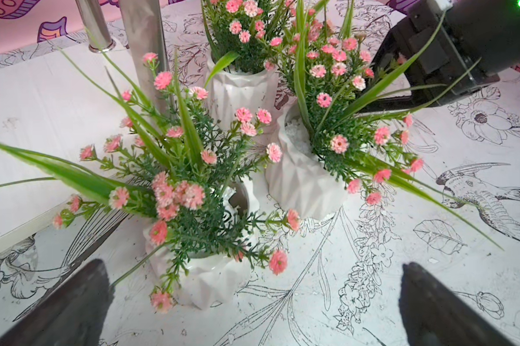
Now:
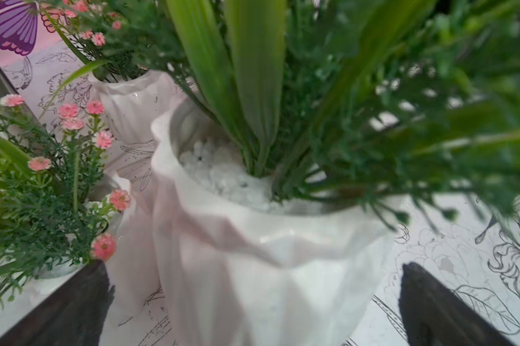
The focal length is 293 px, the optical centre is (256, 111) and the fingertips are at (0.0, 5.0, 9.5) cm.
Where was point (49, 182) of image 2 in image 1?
[207, 173]
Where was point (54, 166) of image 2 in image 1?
[218, 161]
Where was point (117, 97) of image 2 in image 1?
[230, 87]
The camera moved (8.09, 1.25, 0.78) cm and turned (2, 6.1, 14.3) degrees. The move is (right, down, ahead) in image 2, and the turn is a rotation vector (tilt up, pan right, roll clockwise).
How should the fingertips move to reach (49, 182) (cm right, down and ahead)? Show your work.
In image 1: (207, 173)
Lens distortion: small
Without the rotation = (207, 173) rotated by (-2, -6.1, -14.3) degrees = (193, 200)
Parallax in x = 193 − 49 = 144 px
Pixels from centre = 193 − 256 = -63 px
Depth = (focal length × move right − pixels from centre × move ahead) ÷ parallax = (293 × 8.09 − (-63) × 0.78) ÷ 144 = (2370.37 − (-49.14)) ÷ 144 = 2419.51 ÷ 144 = 16.8 cm
Right of the camera ≈ -11.9 cm
Down from the camera ≈ 3.8 cm
Offset = (right, down, depth) − fingertips = (-11.9, 3.8, 16.8) − (0.0, 5.0, 9.5) = (-11.9, -1.2, 7.3) cm
Is that point where the fingertips would close? no
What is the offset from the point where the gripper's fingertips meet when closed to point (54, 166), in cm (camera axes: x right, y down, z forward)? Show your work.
In image 1: (218, 161)
Lens distortion: small
Without the rotation = (218, 161) rotated by (-2, -6.1, -14.3) degrees = (201, 184)
Parallax in x = 201 − 54 = 147 px
Pixels from centre = 201 − 256 = -55 px
Depth = (focal length × move right − pixels from centre × move ahead) ÷ parallax = (293 × 8.09 − (-55) × 0.78) ÷ 147 = (2370.37 − (-42.9)) ÷ 147 = 2413.27 ÷ 147 = 16.4 cm
Right of the camera ≈ -11.3 cm
Down from the camera ≈ 2.9 cm
Offset = (right, down, depth) − fingertips = (-11.3, 2.9, 16.4) − (0.0, 5.0, 9.5) = (-11.3, -2.1, 6.9) cm
Is that point where the fingertips would close? no
